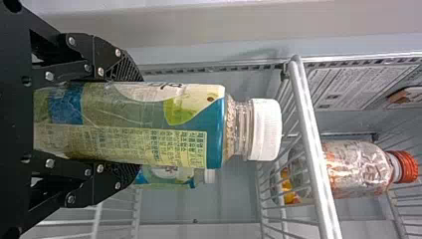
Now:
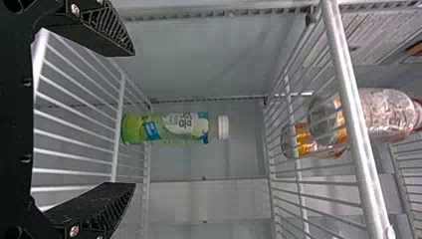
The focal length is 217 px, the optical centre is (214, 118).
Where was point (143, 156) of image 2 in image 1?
[134, 198]
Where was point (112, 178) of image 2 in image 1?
[95, 223]
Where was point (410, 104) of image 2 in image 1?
[383, 158]
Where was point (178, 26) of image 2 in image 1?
[164, 79]
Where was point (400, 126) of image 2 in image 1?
[375, 181]
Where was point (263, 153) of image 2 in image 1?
[256, 195]
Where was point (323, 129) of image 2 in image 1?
[300, 182]
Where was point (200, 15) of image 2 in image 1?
[183, 71]
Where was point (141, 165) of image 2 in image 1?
[131, 207]
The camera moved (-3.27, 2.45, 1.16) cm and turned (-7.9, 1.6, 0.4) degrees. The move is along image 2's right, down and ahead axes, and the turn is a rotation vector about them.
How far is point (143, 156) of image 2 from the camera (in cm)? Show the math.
Match in image 1: (134, 198)
Lens distortion: small
Without the rotation = (134, 198) rotated by (7.9, -1.6, -0.4) degrees = (131, 167)
Shift in x = 131 - 143 = -12 px
Pixels from centre = 131 - 214 = -83 px
Depth = (focal length * move right - pixels from centre * move ahead) / shift = (217 * (-3.27) - (-83) * 1.16) / (-12) = (-709.59 - (-96.28)) / (-12) = -613.31 / (-12) = 51.1 cm
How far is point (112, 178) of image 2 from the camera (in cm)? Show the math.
Match in image 1: (95, 223)
Lens distortion: small
Without the rotation = (95, 223) rotated by (7.9, -1.6, -0.4) degrees = (94, 190)
Shift in x = 94 - 112 = -18 px
Pixels from centre = 94 - 214 = -120 px
Depth = (focal length * move right - pixels from centre * move ahead) / shift = (217 * (-3.27) - (-120) * 1.16) / (-18) = (-709.59 - (-139.2)) / (-18) = -570.39 / (-18) = 31.7 cm
